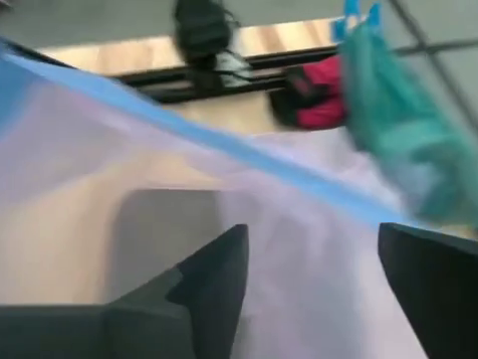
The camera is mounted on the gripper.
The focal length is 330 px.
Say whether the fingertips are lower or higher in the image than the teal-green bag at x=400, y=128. lower
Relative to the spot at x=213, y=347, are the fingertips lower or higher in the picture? higher
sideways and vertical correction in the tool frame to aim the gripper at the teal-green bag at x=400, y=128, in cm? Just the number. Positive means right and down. (16.3, 4.1)
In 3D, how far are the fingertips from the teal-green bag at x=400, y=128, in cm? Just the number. 41.5
